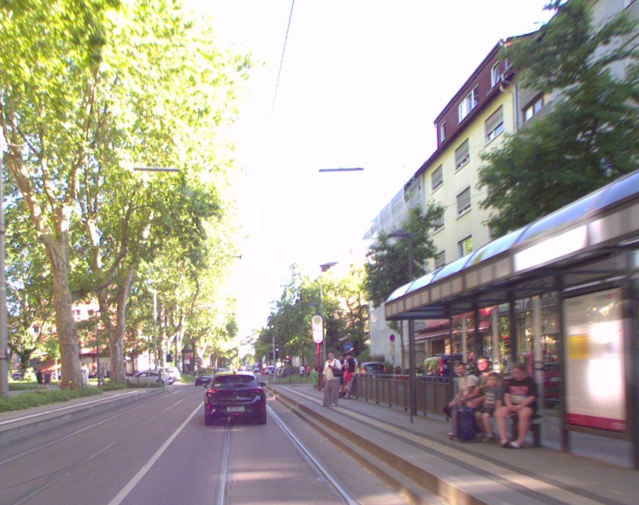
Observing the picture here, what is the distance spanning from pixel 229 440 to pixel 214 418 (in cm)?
247

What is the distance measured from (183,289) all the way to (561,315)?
184 feet

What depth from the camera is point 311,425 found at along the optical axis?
12.8 meters

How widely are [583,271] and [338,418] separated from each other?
5.99m

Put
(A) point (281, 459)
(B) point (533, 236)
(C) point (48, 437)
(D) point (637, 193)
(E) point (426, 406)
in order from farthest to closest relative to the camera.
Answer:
(E) point (426, 406)
(C) point (48, 437)
(A) point (281, 459)
(B) point (533, 236)
(D) point (637, 193)

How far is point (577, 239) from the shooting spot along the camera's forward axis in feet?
18.4

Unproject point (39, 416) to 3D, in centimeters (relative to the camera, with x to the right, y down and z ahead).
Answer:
(-777, 435, 1329)

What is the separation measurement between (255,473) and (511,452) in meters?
3.45

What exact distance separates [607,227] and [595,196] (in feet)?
1.52

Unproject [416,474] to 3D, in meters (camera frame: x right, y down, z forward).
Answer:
(1.13, 2.57, 6.22)

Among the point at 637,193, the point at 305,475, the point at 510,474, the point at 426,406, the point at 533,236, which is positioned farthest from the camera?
the point at 426,406

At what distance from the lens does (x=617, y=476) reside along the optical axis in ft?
19.3

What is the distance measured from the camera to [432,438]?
8.54 meters

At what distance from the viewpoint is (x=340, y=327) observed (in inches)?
2779

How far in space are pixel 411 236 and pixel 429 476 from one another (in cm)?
885

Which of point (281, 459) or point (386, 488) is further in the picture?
point (281, 459)

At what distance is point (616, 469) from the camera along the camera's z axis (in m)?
6.25

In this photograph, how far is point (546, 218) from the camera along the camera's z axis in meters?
6.34

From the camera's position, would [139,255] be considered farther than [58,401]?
Yes

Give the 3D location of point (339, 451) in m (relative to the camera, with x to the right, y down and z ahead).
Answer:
(0.34, 3.43, 9.15)

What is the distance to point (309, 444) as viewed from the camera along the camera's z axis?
10.0 metres

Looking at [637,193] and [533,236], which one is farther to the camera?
[533,236]

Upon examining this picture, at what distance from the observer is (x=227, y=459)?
27.8 ft
